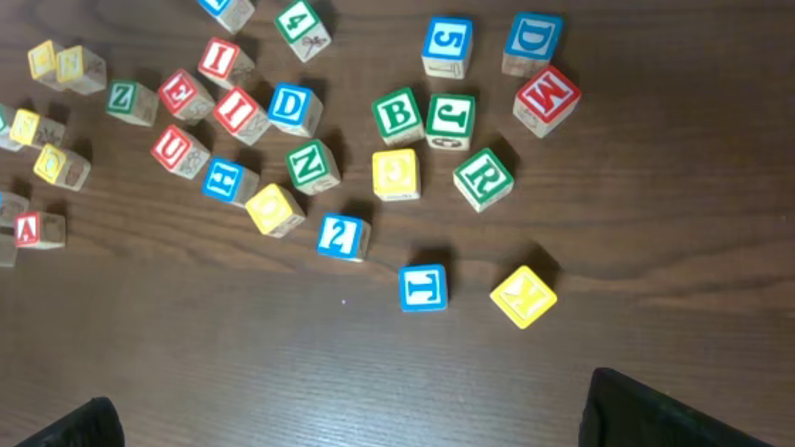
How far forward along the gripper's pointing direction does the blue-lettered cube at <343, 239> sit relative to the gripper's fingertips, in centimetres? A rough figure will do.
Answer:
23
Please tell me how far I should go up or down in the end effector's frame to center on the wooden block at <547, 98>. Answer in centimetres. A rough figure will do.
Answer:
4 up
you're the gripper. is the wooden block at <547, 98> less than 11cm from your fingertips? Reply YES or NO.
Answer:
NO
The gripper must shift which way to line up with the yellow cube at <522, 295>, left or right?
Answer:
right
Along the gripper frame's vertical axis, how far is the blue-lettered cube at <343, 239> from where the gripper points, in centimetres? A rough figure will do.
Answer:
6 down
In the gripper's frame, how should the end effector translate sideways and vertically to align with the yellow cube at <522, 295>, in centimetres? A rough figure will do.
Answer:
12 right, 8 down
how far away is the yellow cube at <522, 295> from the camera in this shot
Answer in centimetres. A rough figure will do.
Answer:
29
